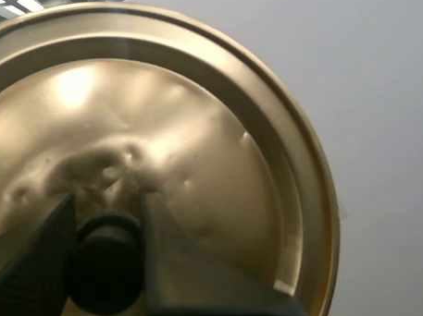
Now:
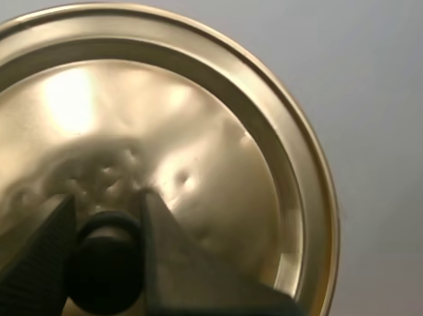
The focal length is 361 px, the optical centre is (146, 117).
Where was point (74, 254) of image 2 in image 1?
on the gripper
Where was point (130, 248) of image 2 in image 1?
on the gripper
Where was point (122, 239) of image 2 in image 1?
on the gripper
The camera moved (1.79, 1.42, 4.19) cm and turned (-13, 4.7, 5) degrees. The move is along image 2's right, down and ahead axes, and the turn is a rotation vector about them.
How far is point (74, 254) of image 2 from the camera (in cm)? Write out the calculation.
Match in image 1: it moves with the camera, so can't triangulate
Depth by eye ~ 11.1 cm
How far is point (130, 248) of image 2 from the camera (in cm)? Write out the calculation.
Match in image 1: it moves with the camera, so can't triangulate
Depth by eye ~ 10.9 cm
